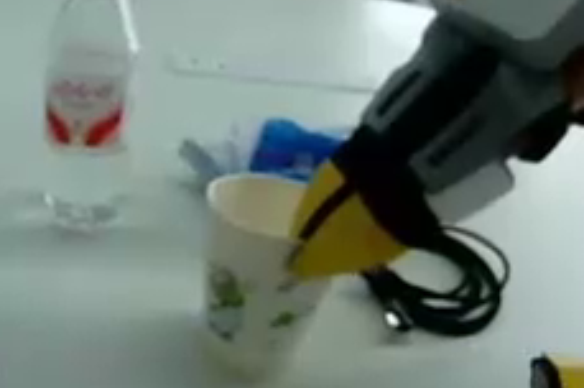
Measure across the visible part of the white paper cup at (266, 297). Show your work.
True size ≈ 10.3 cm
Edges: (266, 177), (266, 376)
Size in the image = 376 − 177 = 199 px
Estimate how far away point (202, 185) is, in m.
0.412
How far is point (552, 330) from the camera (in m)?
0.322
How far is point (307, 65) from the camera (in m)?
0.709
